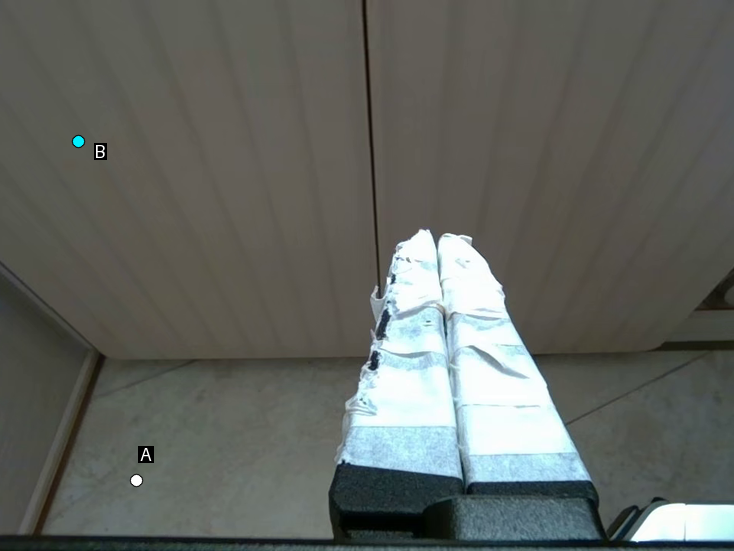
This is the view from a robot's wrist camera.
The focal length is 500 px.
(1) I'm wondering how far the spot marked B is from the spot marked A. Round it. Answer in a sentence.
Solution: The distance from the spot marked A to the spot marked B is 20 inches.
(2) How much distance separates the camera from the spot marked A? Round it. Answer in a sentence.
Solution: The camera depth at the spot marked A is 28 inches.
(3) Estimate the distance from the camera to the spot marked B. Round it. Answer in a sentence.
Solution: From where the picture was taken, the spot marked B is about 16 inches away.
